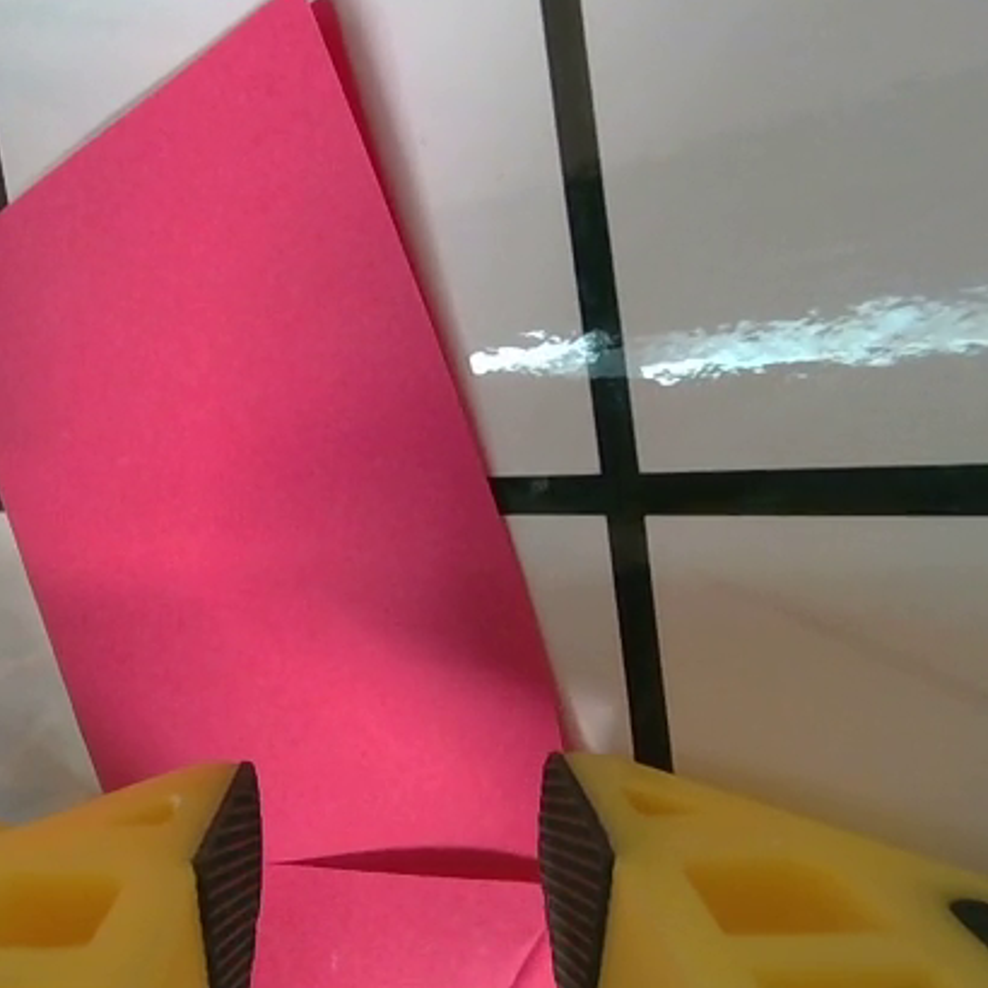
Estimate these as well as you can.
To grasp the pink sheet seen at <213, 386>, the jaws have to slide left.
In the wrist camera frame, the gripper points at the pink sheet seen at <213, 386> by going up.
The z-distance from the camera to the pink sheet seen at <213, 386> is 12.3 centimeters.
